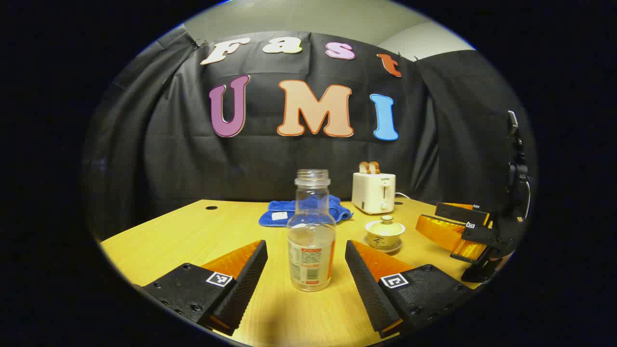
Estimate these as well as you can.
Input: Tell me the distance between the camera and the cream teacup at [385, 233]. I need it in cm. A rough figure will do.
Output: 24
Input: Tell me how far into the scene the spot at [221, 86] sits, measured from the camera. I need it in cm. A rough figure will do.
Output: 54
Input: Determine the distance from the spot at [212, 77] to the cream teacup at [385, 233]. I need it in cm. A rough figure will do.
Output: 99
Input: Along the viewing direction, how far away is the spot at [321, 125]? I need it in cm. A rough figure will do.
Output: 64
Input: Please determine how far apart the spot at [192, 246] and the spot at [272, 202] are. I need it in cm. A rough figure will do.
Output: 36
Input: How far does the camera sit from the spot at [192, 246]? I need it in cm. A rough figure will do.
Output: 22
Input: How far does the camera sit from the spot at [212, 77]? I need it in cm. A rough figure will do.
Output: 52
